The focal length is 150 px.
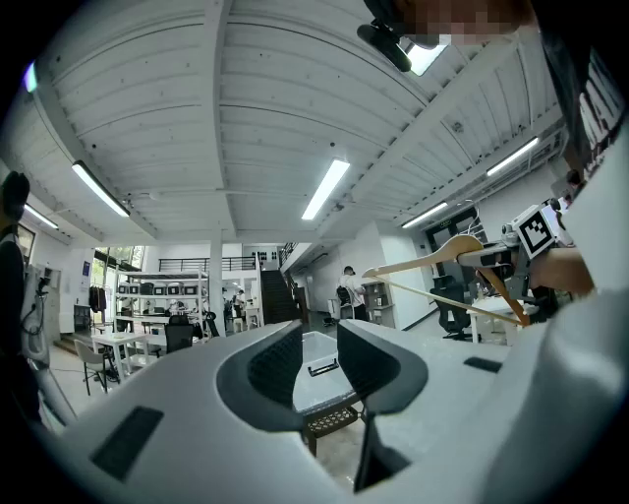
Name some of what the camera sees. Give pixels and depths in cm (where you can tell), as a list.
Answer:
- hanger [432, 261]
- bin [323, 363]: 64.6 cm

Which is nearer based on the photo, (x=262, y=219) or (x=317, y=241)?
(x=262, y=219)

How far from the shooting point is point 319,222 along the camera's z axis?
11.227ft

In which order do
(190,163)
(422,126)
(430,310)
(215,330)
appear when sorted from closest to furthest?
1. (422,126)
2. (190,163)
3. (215,330)
4. (430,310)

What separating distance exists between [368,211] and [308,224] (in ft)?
4.59

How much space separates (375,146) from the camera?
1.54 meters

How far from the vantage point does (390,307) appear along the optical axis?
3.00 meters

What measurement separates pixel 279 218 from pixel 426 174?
2.87 m

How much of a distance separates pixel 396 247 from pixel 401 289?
42.05 inches

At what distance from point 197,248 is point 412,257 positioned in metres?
8.97

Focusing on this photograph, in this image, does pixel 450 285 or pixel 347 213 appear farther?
pixel 347 213

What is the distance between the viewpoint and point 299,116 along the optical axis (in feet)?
3.71

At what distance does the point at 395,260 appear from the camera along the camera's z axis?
3349 mm

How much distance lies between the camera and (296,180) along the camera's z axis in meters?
2.00

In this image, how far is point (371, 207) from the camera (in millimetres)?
2869

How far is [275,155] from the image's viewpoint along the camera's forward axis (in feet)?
5.01

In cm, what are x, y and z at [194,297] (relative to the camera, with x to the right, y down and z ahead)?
(-207.5, 81.8, 203.2)

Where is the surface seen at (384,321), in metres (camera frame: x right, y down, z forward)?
(1.461, 1.542, 2.841)
